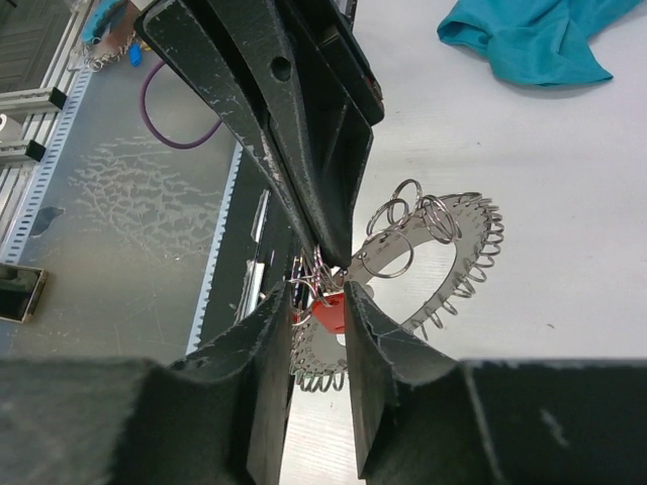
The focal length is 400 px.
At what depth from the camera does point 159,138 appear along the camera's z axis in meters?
0.596

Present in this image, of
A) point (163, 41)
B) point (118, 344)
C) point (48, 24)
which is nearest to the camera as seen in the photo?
point (163, 41)

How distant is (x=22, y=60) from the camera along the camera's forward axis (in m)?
2.191

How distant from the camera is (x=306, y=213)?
6.32 inches

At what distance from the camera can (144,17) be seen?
0.503ft

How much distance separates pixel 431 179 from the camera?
1.491 feet

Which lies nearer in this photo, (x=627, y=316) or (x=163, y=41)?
(x=163, y=41)

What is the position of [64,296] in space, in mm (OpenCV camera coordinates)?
(-364, 74, 549)

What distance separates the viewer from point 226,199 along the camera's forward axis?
52.4 centimetres

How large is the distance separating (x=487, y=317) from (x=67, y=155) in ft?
2.224

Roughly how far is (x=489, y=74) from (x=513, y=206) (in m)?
0.178

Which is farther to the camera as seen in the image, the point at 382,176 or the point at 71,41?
the point at 71,41

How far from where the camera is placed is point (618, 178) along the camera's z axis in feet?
1.301

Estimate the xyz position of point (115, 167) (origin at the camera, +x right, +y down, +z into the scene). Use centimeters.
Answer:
(-32.1, -11.9, 60.6)

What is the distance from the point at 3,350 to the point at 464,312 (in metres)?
0.614

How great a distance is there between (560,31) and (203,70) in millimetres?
460

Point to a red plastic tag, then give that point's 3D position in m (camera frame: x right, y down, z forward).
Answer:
[328,312], at (0.002, 0.028, 0.162)

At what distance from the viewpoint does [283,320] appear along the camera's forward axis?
0.114 metres
